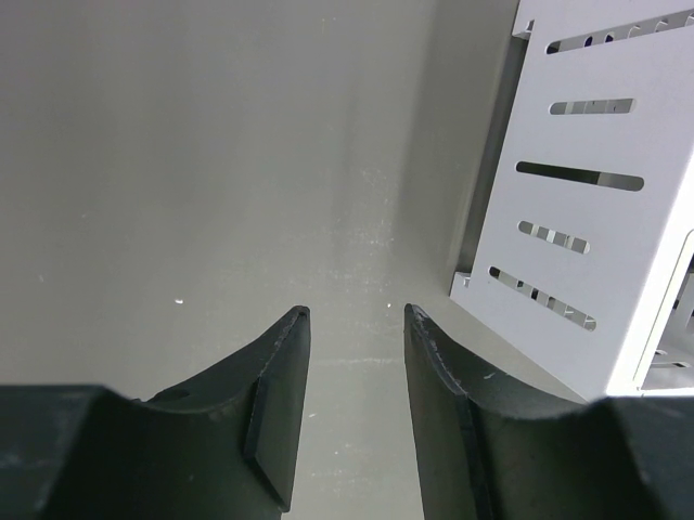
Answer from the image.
How far off is the surface at 195,463 from whoever took this picture, in mm? Format: JSON
Answer: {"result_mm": 55}
How far off is the surface at 455,50 from whoever took this picture, in mm? Format: JSON
Answer: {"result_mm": 244}
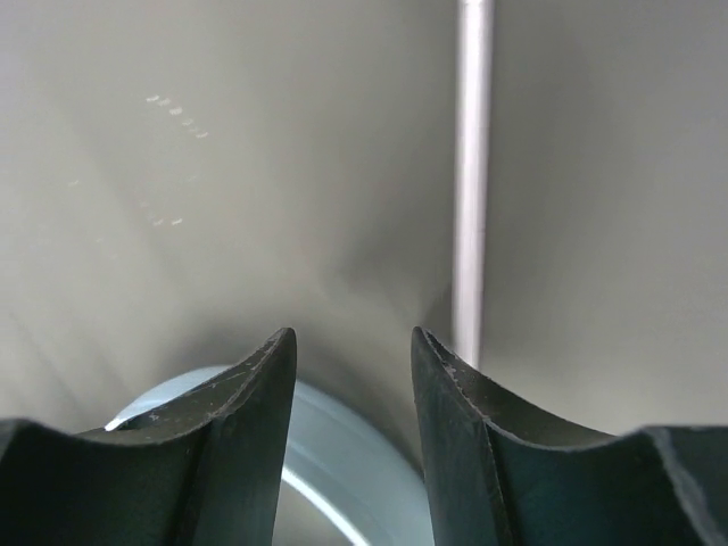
How far off is the surface at 620,207 from whoever took this picture, in mm? Format: JSON
Answer: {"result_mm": 109}
How far off is the surface at 88,408 from whoever took this picture, in mm? Format: JSON
Answer: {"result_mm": 307}
